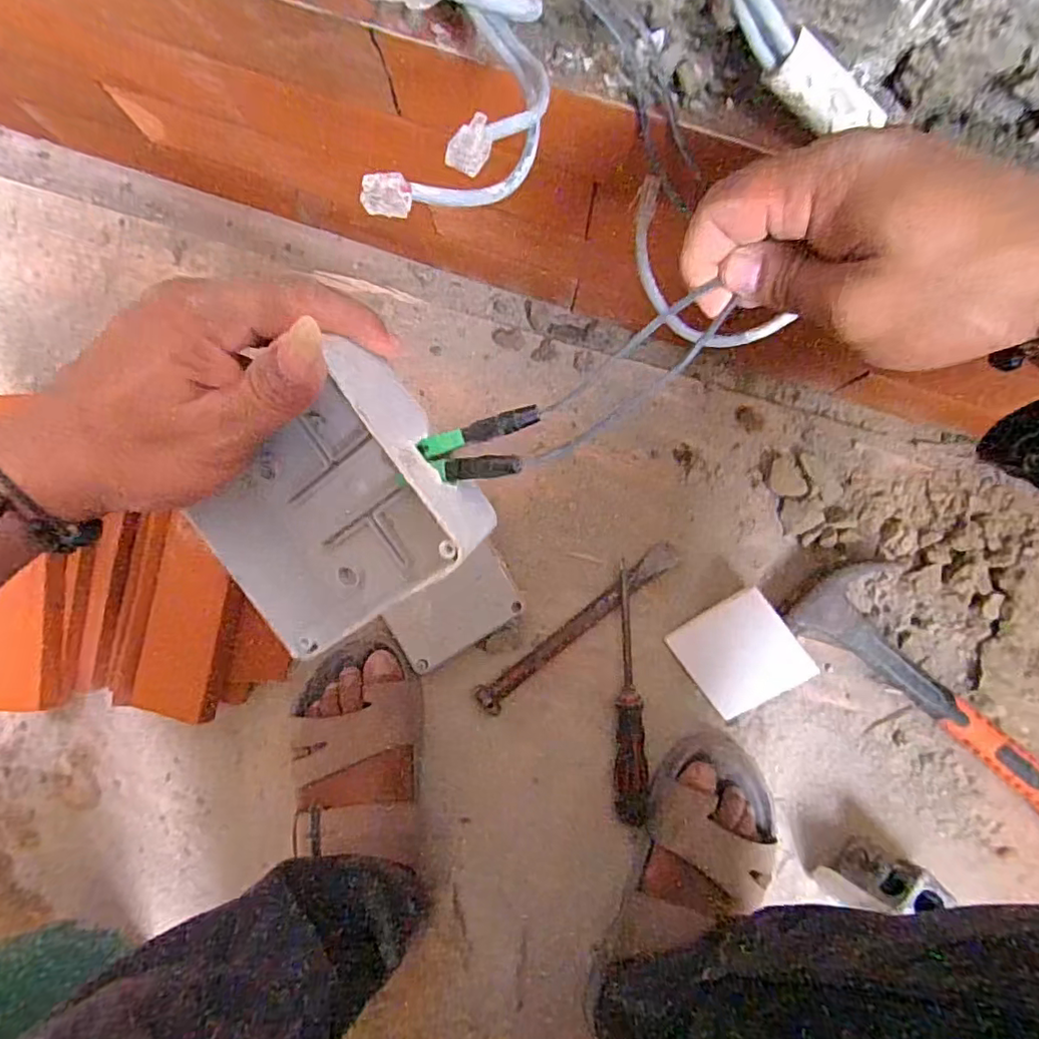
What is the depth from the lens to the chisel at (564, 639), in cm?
48.6
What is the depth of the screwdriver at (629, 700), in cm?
48.1
